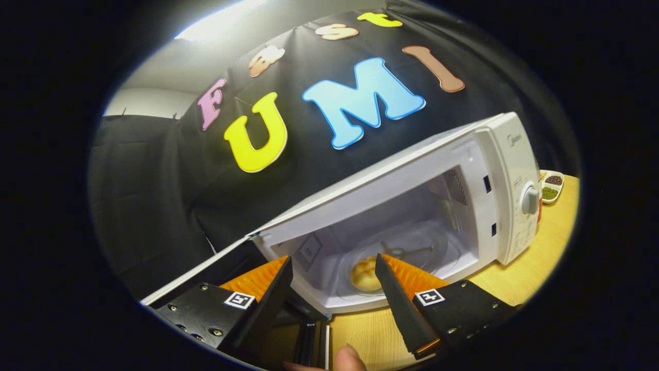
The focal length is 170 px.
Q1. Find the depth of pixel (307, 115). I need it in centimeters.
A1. about 49.2 cm

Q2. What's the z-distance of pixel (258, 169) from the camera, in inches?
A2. about 22.3 in

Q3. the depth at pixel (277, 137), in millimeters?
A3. about 531 mm

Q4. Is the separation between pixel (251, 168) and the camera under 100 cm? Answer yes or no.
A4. yes

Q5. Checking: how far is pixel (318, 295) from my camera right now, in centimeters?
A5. about 22.4 cm

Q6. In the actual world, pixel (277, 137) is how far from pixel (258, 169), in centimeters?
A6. about 15.1 cm

